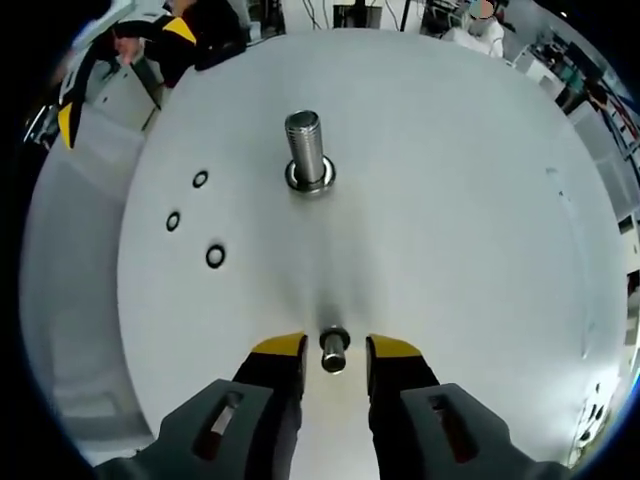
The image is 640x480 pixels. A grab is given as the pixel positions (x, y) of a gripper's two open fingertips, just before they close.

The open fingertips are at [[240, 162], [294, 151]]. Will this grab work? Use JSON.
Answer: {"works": false, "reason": "finger_hits_object"}

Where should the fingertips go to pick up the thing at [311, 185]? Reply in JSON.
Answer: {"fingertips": [[275, 162], [339, 150]]}

